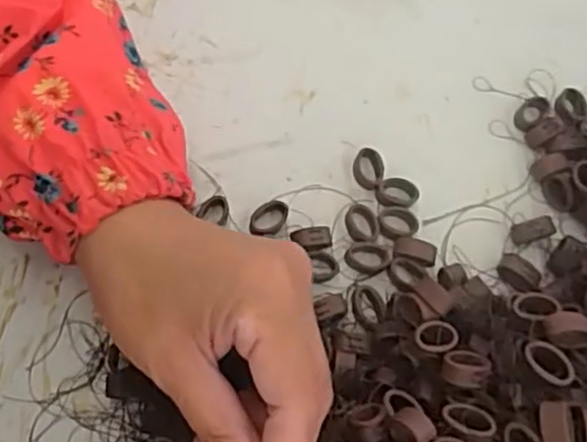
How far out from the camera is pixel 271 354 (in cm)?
23.7

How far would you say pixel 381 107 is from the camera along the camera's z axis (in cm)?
39.4

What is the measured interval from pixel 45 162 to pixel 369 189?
0.568ft

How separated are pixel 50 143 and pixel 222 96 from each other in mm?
131

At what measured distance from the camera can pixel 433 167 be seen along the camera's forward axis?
0.383 metres

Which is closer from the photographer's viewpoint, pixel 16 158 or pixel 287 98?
pixel 16 158

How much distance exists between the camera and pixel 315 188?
374 mm

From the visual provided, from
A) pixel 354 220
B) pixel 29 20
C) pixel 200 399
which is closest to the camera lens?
pixel 200 399

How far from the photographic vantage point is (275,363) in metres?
0.238

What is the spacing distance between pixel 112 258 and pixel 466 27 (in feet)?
0.870

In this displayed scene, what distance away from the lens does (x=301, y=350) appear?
0.243 metres

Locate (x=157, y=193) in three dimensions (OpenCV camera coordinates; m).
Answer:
(-0.055, -0.011, 0.279)

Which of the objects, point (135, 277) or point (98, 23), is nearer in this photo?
point (135, 277)

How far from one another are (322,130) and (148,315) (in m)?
0.169

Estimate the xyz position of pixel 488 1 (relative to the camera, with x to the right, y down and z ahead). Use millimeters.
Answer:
(118, -134, 426)

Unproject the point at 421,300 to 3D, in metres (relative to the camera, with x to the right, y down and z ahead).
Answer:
(0.057, 0.035, 0.327)

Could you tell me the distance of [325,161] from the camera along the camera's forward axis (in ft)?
1.242

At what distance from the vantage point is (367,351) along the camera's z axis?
0.337 m

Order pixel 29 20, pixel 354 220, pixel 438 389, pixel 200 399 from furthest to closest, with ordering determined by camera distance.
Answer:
1. pixel 354 220
2. pixel 438 389
3. pixel 29 20
4. pixel 200 399

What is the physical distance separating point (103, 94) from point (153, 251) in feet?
0.253

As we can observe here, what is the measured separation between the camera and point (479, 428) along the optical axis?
30.0 cm

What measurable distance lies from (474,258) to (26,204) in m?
0.224
